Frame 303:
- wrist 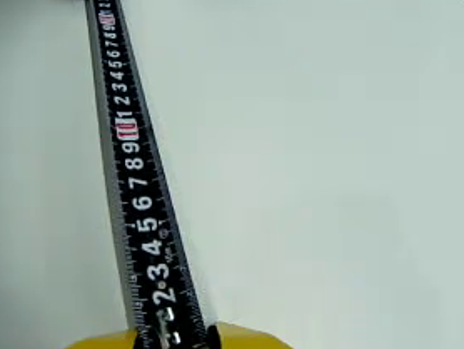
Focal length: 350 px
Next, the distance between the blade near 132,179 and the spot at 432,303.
My estimate is 6.1 inches.
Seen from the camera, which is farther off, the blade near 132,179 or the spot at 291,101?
It's the spot at 291,101.
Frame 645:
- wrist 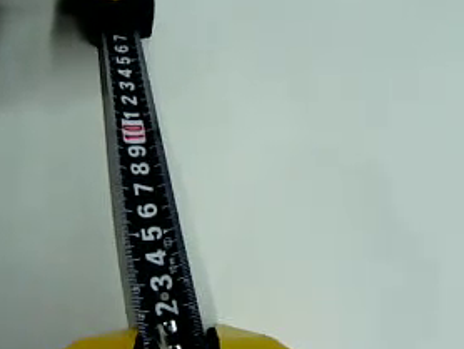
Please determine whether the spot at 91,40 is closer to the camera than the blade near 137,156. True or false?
False
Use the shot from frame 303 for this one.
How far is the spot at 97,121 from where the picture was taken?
About 6.9 inches from the camera.
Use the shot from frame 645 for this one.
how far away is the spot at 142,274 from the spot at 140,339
Somewhere around 1.0 inches.
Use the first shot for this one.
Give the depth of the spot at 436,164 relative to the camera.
That's 7.3 inches.
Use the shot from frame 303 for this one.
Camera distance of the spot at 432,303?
Around 5.7 inches.
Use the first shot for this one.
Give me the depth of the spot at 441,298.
Roughly 5.8 inches from the viewpoint.
